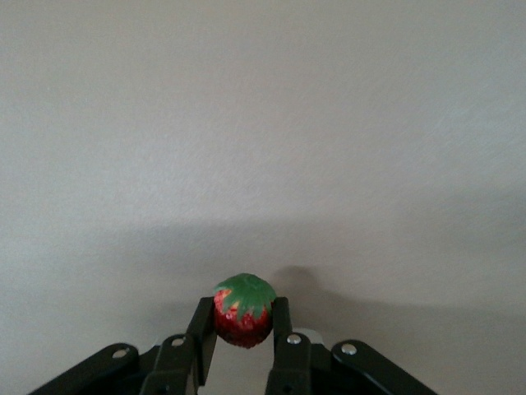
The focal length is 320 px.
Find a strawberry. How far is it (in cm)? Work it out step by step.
Pixel: (243, 311)
Endpoints: (238, 344), (248, 274)
Apparent size = √((248 - 238)² + (344 - 274)²) = 71 px
True size ≈ 3.2 cm
Depth = focal length × true size / apparent size = 320 × 3.2 / 71 = 14.4 cm
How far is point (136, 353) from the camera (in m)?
0.110
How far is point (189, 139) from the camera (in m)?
0.202
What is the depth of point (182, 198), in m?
0.204
